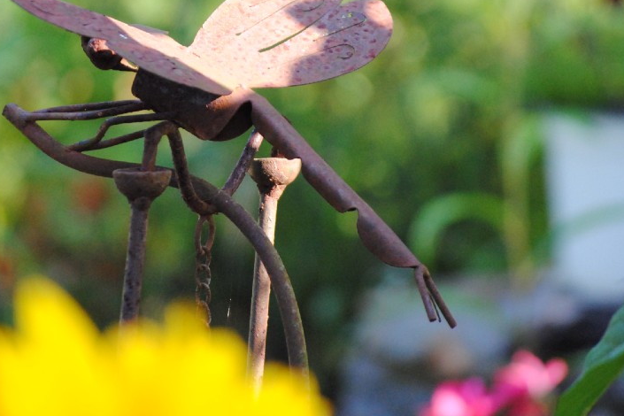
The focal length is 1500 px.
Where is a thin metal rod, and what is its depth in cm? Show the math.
Location: (204, 195)
Endpoints: (8, 104), (304, 335)
Size in pixels = √((304 − 8)² + (335 − 104)²) = 375 px
Physical size ≈ 15.9 cm
Depth = focal length × physical size ÷ size in pixels = 1500 × 15.9 ÷ 375 = 63.6 cm
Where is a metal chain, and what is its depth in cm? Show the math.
Location: (204, 265)
Endpoints: (204, 215), (204, 320)
Size in pixels = 320 − 215 = 105 px
Physical size ≈ 4.9 cm
Depth = focal length × physical size ÷ size in pixels = 1500 × 4.9 ÷ 105 = 70.0 cm
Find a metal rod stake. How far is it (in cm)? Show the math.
Location: (260, 282)
Endpoints: (253, 382), (274, 157)
Size in pixels = √((274 − 253)² + (382 − 157)²) = 226 px
Physical size ≈ 10.5 cm
Depth = focal length × physical size ÷ size in pixels = 1500 × 10.5 ÷ 226 = 69.7 cm
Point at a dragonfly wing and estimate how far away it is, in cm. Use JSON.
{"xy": [128, 42], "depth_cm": 63.6}
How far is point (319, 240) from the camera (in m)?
2.58
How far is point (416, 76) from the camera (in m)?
2.51
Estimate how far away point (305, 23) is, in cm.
71.1
